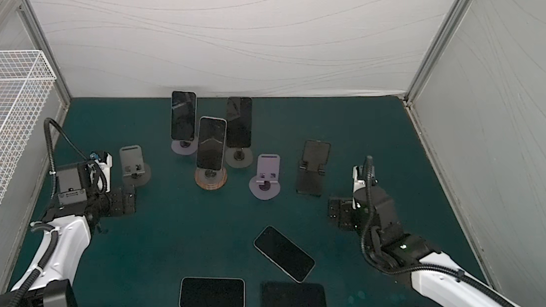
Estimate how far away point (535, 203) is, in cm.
78.4
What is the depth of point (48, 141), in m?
0.687
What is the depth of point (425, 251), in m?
0.599
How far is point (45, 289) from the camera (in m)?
0.433
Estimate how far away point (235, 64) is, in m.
1.171
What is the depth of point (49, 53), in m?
1.115
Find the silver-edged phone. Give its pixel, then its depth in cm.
(293, 260), 89.4 cm
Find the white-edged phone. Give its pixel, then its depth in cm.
(203, 293), 82.5 cm
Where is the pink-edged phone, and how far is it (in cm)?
(212, 132), 94.4 cm
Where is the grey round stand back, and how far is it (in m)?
(237, 158), 1.096 m
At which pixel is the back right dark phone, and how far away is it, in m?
(239, 113), 1.008 m
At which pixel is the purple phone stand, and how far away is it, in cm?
(266, 185), 101.1 cm
